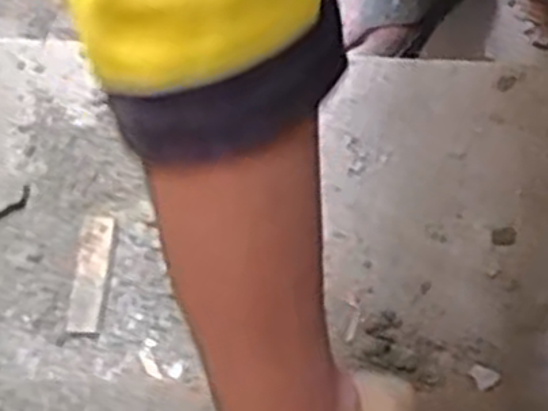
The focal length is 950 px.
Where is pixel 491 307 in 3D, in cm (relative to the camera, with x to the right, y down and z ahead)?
(15.4, 7.2, 65.8)

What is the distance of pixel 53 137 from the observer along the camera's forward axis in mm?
750

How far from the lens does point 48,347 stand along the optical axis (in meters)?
0.696

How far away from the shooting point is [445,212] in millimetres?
687

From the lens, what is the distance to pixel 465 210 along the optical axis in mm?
683

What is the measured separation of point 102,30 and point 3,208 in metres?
0.469

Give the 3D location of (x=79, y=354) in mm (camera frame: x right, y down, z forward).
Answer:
(-129, 102, 691)

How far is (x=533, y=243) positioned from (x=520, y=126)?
0.093 m

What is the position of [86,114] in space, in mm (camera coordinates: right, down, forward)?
(-138, -70, 753)

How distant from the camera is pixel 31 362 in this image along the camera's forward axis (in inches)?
27.38

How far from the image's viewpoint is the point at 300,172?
0.327 meters

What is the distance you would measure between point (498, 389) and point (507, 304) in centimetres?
6.0

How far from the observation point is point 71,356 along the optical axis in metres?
0.691

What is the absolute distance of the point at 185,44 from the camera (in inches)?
11.53

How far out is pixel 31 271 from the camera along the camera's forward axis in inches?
28.19
